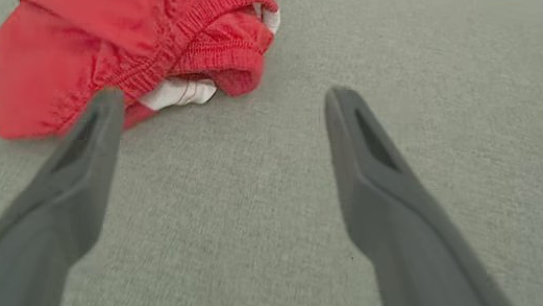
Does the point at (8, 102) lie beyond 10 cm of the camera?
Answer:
Yes
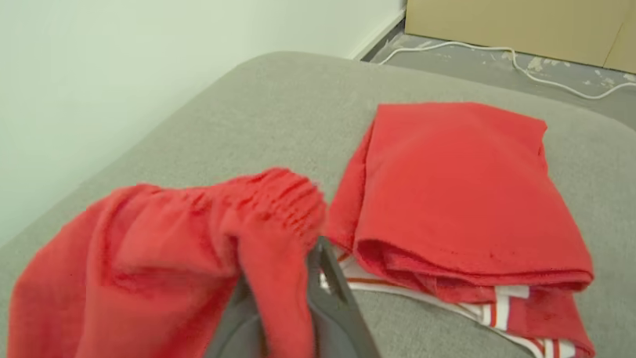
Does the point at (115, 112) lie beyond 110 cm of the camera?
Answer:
No
